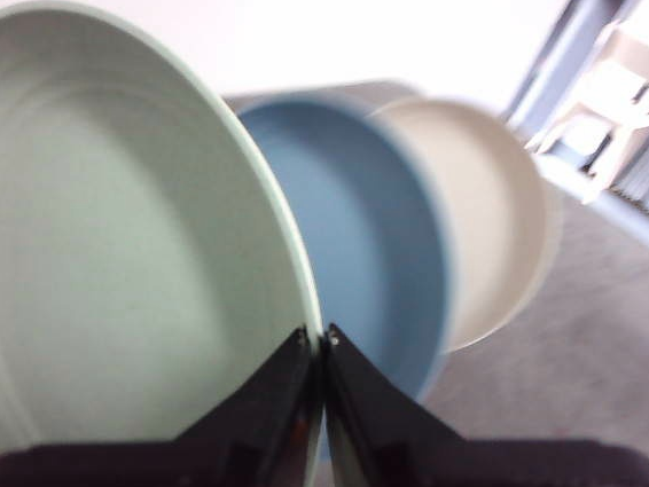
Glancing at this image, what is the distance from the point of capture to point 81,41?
14.7cm

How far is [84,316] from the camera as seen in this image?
18.0cm

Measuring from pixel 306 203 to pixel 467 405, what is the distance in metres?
0.224

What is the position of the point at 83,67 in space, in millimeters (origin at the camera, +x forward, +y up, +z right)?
(154, 53, -72)

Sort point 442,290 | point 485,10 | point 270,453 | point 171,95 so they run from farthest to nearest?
1. point 485,10
2. point 442,290
3. point 171,95
4. point 270,453

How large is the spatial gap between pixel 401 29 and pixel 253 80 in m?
0.313

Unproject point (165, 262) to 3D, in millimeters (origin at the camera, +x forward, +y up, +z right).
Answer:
(168, -6, -51)

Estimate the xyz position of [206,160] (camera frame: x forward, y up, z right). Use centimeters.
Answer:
(14.9, 2.4, -3.4)

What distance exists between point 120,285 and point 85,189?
34mm

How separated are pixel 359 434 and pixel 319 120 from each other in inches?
9.23

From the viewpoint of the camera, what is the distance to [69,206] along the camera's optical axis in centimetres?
17.4

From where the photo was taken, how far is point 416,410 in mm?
88

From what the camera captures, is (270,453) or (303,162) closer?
(270,453)

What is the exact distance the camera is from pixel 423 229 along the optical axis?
25.9cm

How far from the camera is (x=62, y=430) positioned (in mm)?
189

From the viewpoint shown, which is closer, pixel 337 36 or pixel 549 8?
pixel 337 36

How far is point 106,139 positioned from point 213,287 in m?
0.058

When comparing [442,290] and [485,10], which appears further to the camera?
[485,10]

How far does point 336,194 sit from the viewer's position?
0.305 m

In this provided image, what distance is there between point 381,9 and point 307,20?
157 mm

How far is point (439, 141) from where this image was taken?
43.6cm

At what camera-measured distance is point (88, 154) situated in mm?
168

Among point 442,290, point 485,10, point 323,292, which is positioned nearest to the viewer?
point 442,290
